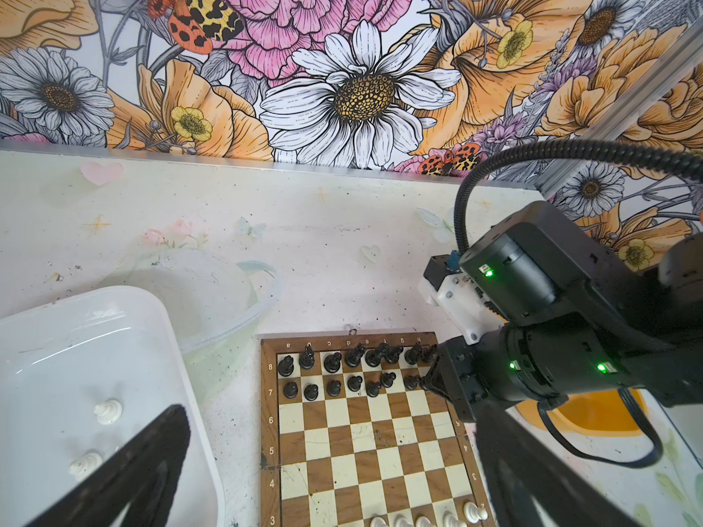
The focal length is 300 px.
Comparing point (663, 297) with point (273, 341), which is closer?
point (663, 297)

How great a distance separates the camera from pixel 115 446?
268mm

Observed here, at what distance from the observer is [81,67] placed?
0.371 metres

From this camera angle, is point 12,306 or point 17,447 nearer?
point 17,447

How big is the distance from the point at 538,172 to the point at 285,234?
69.3 centimetres

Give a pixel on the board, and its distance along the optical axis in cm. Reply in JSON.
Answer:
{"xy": [361, 438], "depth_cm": 32.8}

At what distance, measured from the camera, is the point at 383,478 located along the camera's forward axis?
1.036 ft

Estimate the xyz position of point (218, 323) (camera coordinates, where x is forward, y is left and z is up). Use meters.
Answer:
(0.358, 0.165, -0.068)

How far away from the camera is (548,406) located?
24.2 centimetres

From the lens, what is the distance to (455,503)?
32.6cm

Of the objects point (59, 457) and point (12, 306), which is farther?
point (12, 306)

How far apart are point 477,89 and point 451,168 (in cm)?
18.0

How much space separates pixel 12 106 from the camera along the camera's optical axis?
38.7 centimetres

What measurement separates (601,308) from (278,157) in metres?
0.522

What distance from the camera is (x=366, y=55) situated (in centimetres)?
44.8

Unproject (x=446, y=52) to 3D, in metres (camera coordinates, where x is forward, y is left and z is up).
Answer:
(0.475, -0.151, 0.317)

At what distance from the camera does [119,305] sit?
0.288m

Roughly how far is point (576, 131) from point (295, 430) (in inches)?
32.31
